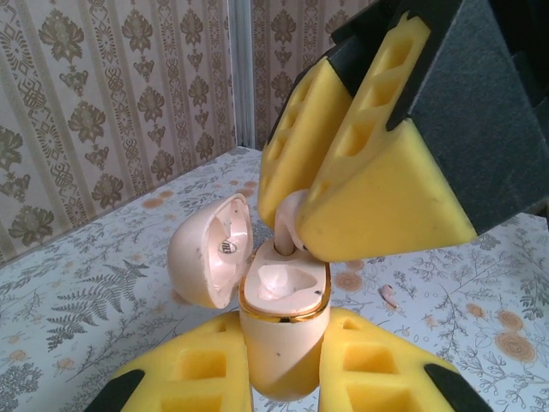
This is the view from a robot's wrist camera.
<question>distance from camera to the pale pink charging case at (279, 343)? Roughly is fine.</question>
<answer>It's roughly 7 centimeters from the lens.</answer>
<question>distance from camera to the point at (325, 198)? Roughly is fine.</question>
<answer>It's roughly 8 centimeters from the lens.</answer>
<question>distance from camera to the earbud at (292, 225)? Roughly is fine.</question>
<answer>It's roughly 9 centimeters from the lens.</answer>
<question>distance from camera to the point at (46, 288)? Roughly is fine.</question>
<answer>It's roughly 45 centimeters from the lens.</answer>
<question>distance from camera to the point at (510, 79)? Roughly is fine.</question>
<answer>It's roughly 7 centimeters from the lens.</answer>
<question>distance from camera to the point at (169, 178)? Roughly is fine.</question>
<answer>It's roughly 78 centimeters from the lens.</answer>
